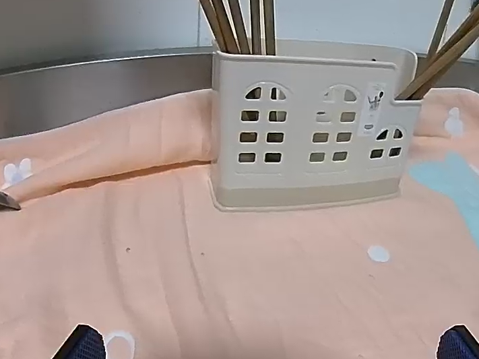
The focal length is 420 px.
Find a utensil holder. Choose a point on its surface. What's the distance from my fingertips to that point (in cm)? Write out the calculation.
Where the fingertips would meet: pixel (270, 320), depth ≈ 13.1 cm
Utensil holder: pixel (309, 124), depth ≈ 33.7 cm
Ahead = object depth − fingertip depth = 33.7 − 13.1 = 20.6 cm
Right of the fingertips ≈ 3.2 cm
Down from the fingertips ≈ -10.7 cm
Straight-line distance = √(ahead² + right² + down²) = √(20.6² + 3.2² + (-10.7)²) = 23.4 cm
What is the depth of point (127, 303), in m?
0.270
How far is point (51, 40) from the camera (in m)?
0.353
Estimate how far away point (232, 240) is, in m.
0.337
